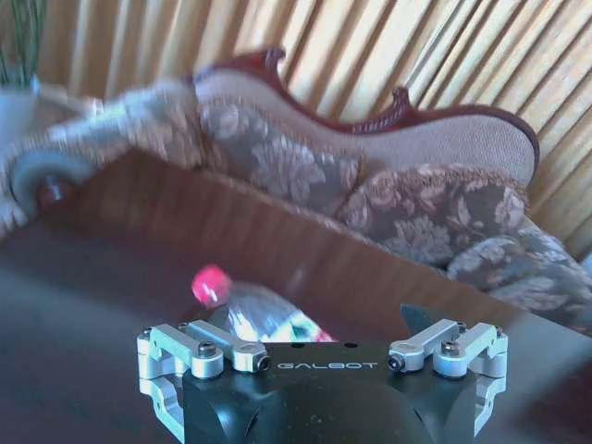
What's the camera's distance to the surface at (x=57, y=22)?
195.5 cm.
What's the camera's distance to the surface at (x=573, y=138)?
221.9 cm.
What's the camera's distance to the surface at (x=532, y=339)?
58.1 cm.
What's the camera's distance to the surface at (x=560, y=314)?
110.1 cm.
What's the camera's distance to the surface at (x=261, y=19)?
193.5 cm.
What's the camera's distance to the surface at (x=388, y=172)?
154.4 cm.
